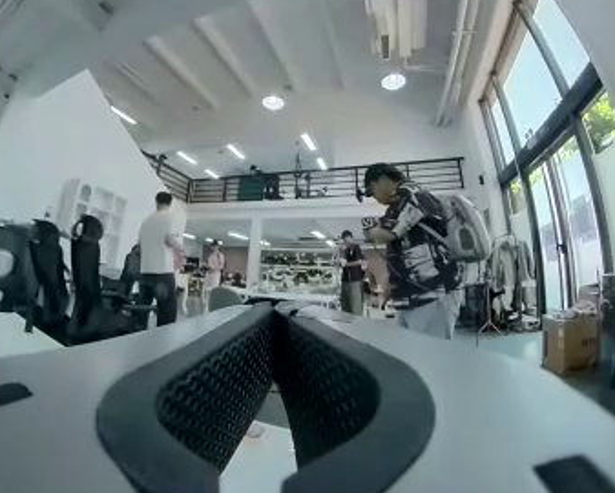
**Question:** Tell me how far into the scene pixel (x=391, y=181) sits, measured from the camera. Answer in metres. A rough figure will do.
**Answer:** 1.57 m, roughly.

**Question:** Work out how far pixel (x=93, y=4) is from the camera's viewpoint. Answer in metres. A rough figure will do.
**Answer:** I'd say 1.02 m.

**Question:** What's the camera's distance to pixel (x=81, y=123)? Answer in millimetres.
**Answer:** It's 2637 mm away.

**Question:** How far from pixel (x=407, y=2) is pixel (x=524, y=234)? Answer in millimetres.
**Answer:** Best guess: 4138 mm.

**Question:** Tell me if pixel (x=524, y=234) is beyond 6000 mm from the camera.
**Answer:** nope

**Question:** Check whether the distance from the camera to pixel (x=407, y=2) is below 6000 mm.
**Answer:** yep

